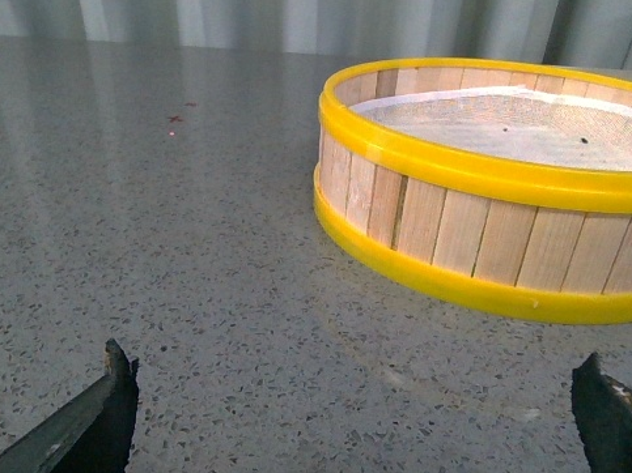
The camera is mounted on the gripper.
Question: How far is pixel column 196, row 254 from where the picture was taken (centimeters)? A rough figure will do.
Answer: 26 cm.

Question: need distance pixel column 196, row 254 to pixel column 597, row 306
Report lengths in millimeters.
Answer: 183 mm.

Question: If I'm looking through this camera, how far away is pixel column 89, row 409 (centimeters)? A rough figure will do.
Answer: 8 cm.

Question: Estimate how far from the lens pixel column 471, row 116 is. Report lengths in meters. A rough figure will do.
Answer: 0.39 m.

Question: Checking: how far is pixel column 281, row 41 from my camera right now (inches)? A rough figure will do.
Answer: 30 in.

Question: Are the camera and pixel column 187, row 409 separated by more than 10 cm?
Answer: Yes.

